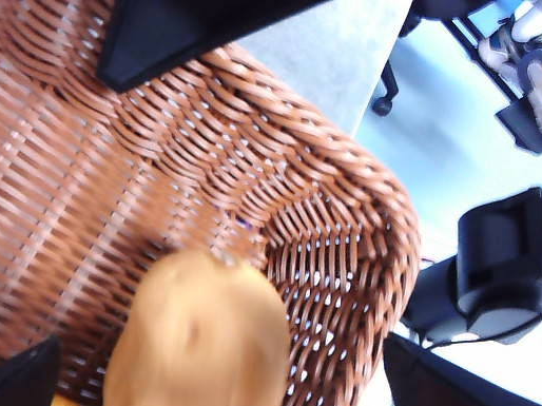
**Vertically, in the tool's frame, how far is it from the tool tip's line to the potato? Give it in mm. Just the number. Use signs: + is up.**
-48

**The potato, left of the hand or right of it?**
left

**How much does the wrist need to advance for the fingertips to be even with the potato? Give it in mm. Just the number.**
49

